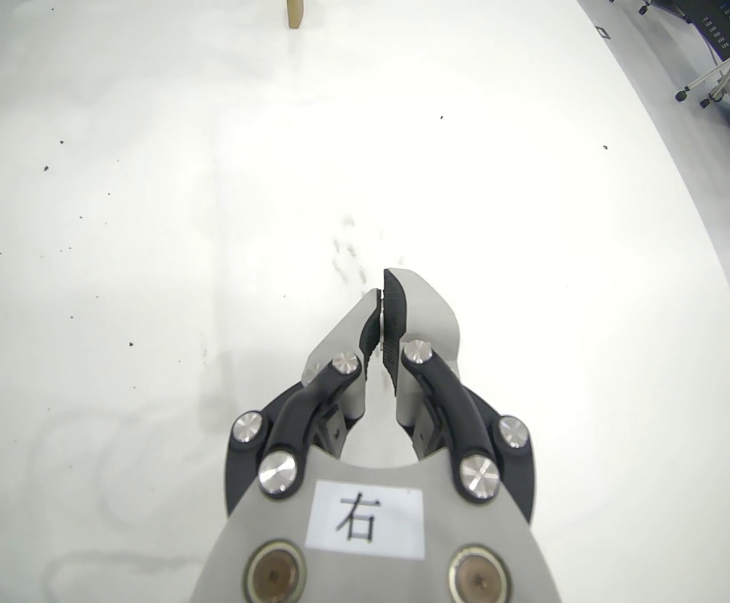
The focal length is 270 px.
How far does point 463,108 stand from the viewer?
21.2cm

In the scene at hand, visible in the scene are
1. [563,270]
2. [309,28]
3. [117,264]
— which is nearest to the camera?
[117,264]

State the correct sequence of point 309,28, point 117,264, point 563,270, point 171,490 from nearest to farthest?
point 171,490 → point 117,264 → point 563,270 → point 309,28

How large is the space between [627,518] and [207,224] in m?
0.325

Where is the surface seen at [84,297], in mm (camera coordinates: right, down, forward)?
(-169, 4, 147)

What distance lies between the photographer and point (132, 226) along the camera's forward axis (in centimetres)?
16.0

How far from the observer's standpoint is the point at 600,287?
0.190m

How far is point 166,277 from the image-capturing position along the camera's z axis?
155 millimetres

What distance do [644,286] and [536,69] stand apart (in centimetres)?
21.6

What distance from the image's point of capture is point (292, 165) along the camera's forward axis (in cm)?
18.2

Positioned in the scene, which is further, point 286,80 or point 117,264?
point 286,80

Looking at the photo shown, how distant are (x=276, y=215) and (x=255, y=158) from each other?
0.152 feet

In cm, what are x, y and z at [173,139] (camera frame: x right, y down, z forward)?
(-13.4, -10.5, 17.7)

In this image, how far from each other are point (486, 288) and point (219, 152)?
201 millimetres

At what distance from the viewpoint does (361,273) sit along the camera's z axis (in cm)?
16.9

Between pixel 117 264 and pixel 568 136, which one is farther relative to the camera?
pixel 568 136

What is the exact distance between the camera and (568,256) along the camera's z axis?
0.631ft

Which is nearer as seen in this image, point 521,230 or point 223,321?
point 223,321

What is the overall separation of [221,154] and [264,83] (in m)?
0.070

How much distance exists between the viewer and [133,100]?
0.180 metres

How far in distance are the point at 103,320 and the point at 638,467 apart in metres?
0.347

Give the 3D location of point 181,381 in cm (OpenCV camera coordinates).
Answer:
(-10.2, 4.9, 14.3)

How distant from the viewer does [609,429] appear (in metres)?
0.165
